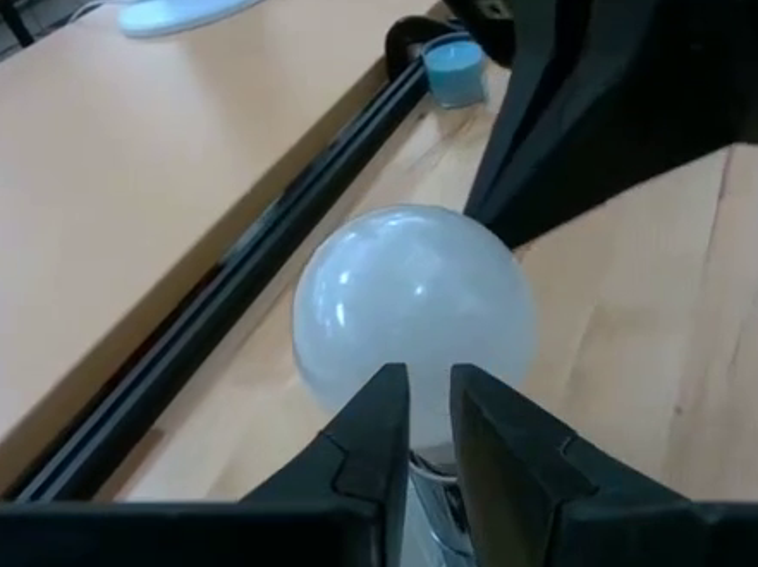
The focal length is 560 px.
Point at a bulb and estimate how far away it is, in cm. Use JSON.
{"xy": [415, 292], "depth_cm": 11.8}
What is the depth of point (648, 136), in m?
0.140
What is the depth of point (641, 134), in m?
0.140
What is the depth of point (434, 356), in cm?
11.7
